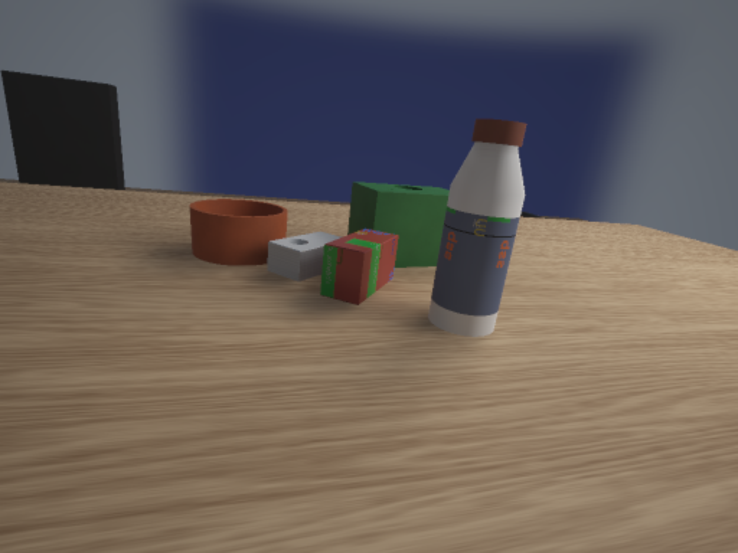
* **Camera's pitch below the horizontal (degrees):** 19
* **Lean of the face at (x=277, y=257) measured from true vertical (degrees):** 0
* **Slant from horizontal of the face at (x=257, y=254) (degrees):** 88
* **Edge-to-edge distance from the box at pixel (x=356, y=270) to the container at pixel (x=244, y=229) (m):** 0.07
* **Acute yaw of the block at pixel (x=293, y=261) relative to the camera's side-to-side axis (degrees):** 57
